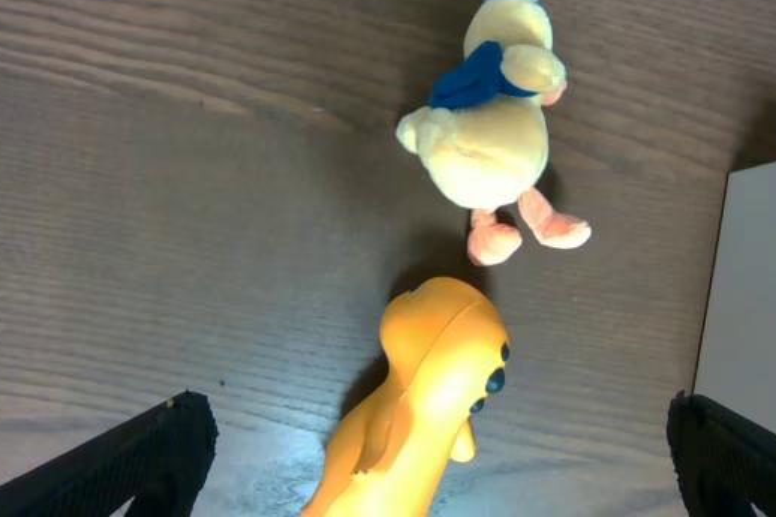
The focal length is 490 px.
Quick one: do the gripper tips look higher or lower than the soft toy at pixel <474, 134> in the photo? lower
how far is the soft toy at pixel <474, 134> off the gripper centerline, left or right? 1.8 centimeters to the right
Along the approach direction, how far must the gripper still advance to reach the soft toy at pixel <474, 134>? 16.5 centimeters
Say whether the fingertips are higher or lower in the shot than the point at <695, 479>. higher
